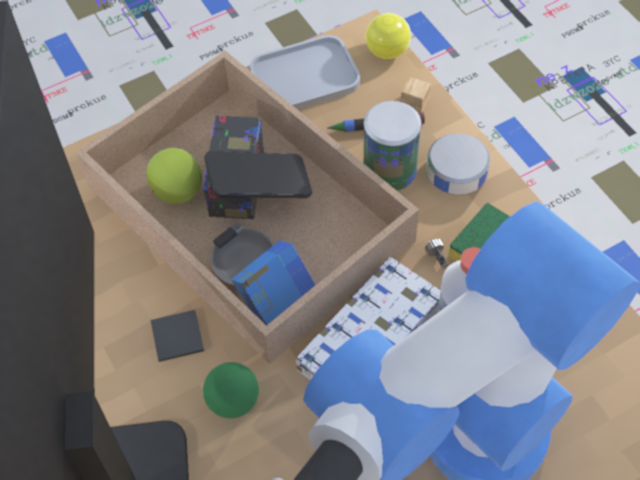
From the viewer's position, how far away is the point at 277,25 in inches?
96.15

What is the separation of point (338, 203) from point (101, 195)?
323mm

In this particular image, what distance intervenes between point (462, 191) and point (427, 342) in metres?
0.44

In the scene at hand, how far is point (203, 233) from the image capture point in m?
1.39

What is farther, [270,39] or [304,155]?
[270,39]

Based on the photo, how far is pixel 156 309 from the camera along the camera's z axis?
4.367 ft

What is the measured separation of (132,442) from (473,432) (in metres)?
0.40

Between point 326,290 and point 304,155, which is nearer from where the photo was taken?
point 326,290

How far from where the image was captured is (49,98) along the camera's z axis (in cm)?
233.6

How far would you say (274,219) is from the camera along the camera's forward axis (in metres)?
1.40

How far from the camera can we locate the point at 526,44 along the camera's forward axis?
2392 millimetres

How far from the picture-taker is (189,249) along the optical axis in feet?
4.51

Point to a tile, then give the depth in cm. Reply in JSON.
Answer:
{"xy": [177, 335], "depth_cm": 130.2}

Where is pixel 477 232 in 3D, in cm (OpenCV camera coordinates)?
(20.5, -1.0, 135.1)

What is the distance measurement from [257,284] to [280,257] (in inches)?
1.75

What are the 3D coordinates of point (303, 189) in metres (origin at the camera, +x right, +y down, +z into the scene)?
(-0.022, -0.066, 1.364)

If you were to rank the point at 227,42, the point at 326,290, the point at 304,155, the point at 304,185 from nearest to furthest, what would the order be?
1. the point at 326,290
2. the point at 304,185
3. the point at 304,155
4. the point at 227,42

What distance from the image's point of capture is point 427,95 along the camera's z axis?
1.49m

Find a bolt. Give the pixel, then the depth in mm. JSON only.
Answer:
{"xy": [436, 251], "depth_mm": 1350}
